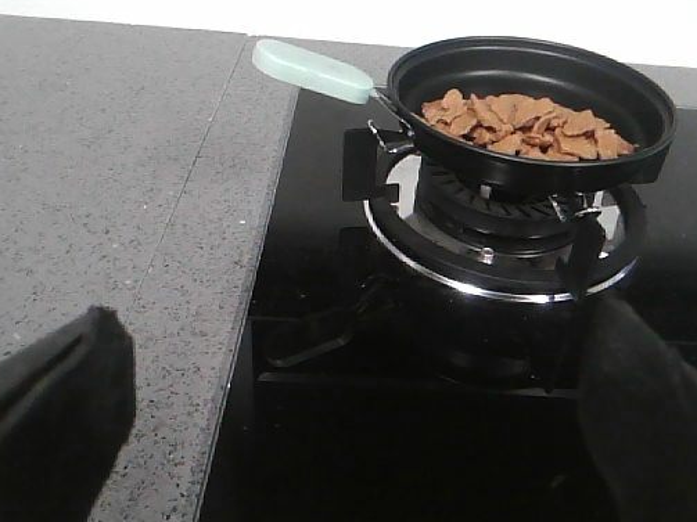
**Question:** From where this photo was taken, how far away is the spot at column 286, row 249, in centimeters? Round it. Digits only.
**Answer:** 40

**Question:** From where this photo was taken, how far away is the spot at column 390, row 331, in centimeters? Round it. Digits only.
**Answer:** 36

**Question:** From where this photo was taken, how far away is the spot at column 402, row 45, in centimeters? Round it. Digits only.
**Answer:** 65

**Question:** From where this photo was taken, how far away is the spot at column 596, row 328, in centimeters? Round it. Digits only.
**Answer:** 10

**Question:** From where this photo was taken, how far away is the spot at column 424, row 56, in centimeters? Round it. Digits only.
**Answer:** 43

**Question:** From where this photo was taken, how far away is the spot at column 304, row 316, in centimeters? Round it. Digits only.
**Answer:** 36

